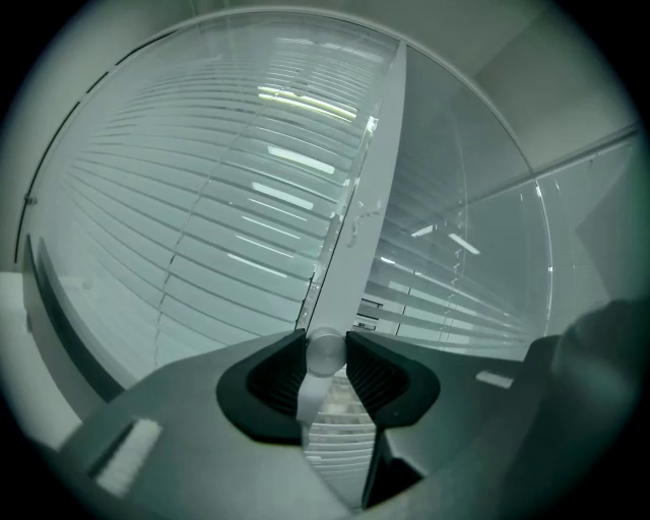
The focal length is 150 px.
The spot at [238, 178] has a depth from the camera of 14.9 centimetres.
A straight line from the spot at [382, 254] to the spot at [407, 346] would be 12.3 centimetres long.
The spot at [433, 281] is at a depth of 19.7 centimetres.
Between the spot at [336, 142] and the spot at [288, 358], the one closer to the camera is the spot at [288, 358].
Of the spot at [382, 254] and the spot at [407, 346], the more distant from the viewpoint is the spot at [382, 254].
